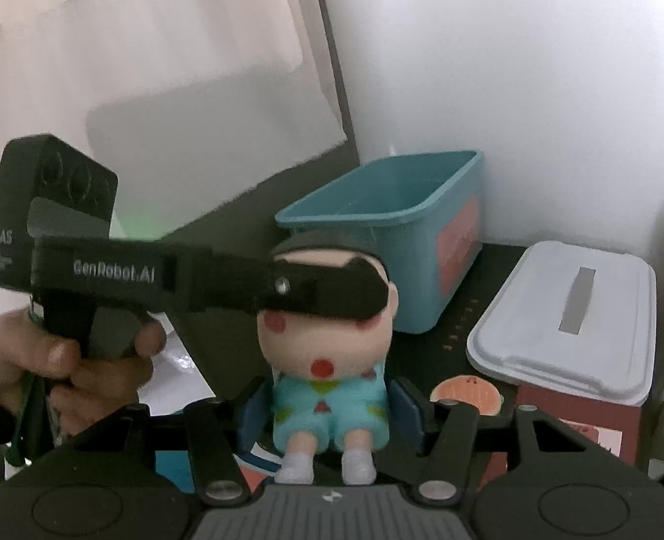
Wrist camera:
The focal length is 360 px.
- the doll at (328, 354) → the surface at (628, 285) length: 42 centimeters
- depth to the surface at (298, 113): 50 centimeters
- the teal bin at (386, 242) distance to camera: 34 centimeters
